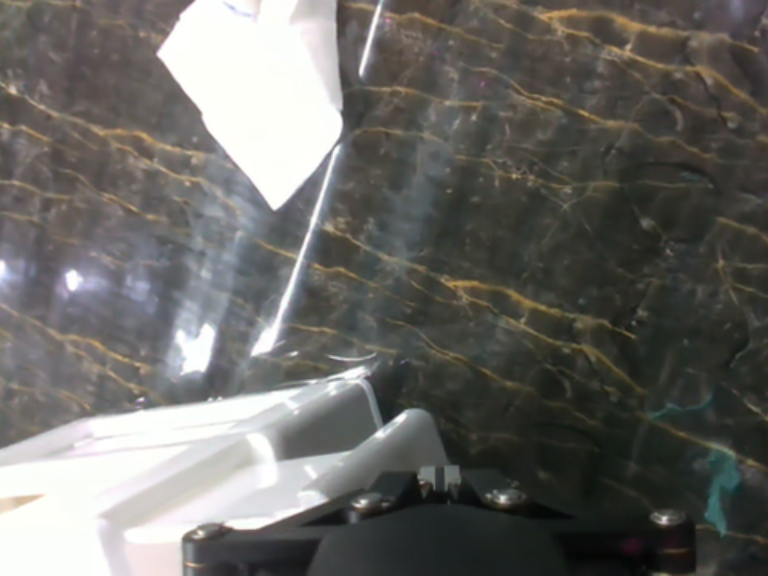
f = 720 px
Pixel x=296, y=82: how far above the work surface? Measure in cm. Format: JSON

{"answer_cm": 1.8}

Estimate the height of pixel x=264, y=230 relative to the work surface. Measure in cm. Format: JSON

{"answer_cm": 0.0}

